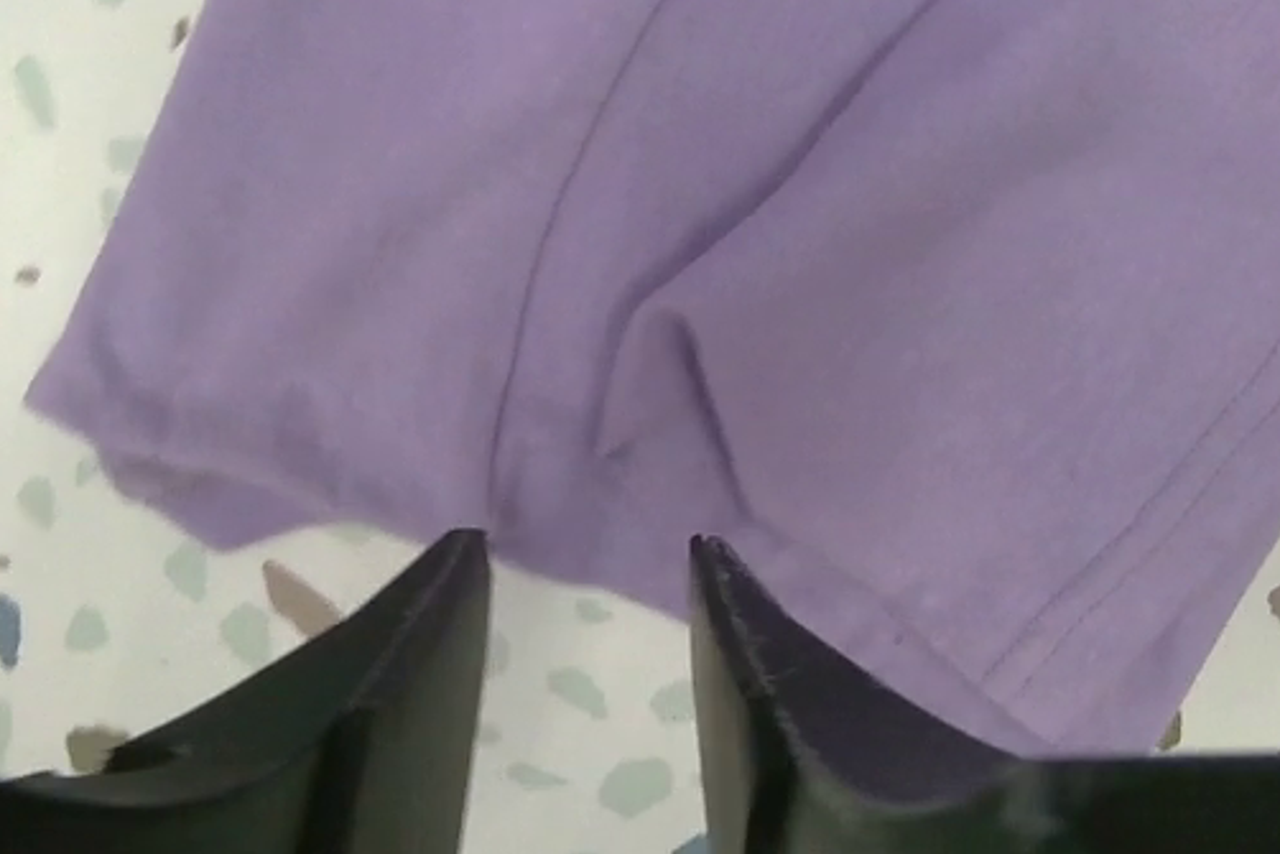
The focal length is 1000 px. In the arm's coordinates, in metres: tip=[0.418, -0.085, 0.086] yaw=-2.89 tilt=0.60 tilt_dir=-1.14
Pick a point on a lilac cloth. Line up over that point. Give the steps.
Lilac cloth: pixel (883, 177)
Spot straight below the gripper: (636, 423)
Offset right in the image: about 0.049 m
Offset up in the image: about 0.053 m
Image right, in the arm's axes = (cos(yaw), sin(yaw)) = (cos(-2.89), sin(-2.89)) = (-0.969, -0.249)
Image up, in the arm's axes = (-sin(yaw), cos(yaw)) = (0.249, -0.969)
Move = offset right * image right + offset up * image up = 0.049 * (-0.969, -0.249) + 0.053 * (0.249, -0.969) = (-0.034, -0.064) m
New position = tip + move = (0.418, -0.085) + (-0.034, -0.064) = (0.384, -0.149) m
Distance to move = sqrt((-0.034)^2 + (-0.064)^2) = 0.072 m
Lined up already (within 0.02 m)? 0.072 >= 0.02, so no
